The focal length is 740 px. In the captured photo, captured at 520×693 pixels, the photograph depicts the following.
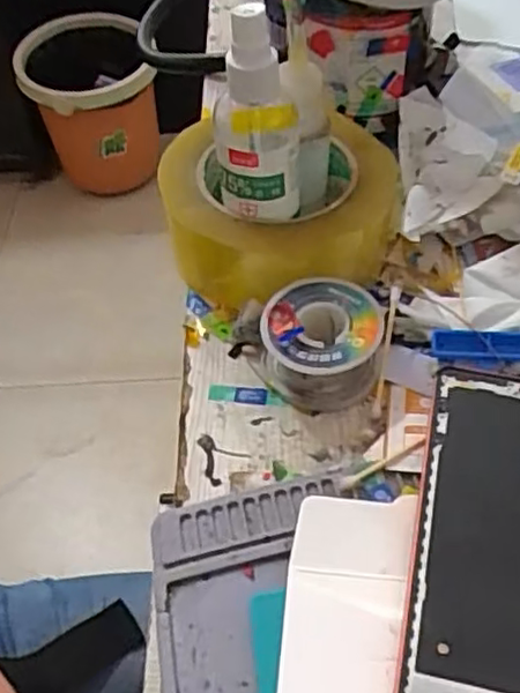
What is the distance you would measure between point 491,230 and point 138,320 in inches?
41.38

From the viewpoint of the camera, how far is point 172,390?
131.6 cm

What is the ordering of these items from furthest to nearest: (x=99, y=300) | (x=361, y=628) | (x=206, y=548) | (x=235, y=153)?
(x=99, y=300) → (x=235, y=153) → (x=206, y=548) → (x=361, y=628)

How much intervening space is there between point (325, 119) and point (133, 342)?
3.408 feet

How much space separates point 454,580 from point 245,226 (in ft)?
0.599

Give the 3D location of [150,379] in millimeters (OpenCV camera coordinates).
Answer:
(-193, 57, 1324)

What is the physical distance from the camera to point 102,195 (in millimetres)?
1655

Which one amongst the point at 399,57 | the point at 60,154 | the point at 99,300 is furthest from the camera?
the point at 60,154

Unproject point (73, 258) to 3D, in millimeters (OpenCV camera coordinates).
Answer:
(-385, -184, 1534)

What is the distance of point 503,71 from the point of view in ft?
1.380

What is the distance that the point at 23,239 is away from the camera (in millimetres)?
1589

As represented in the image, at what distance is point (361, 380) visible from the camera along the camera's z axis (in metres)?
0.342

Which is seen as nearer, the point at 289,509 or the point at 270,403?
the point at 289,509

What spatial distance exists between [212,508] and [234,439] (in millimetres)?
36

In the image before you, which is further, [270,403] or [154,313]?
[154,313]

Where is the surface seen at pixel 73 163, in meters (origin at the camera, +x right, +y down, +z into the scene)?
(-0.408, -0.401, 1.612)

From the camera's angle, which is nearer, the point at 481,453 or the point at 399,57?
the point at 481,453

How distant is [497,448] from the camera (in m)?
0.300

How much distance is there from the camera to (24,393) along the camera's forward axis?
4.406 feet

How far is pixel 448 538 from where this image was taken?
0.274m

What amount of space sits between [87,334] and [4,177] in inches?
20.89

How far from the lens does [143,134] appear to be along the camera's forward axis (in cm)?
152.8

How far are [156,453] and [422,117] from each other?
3.140 feet
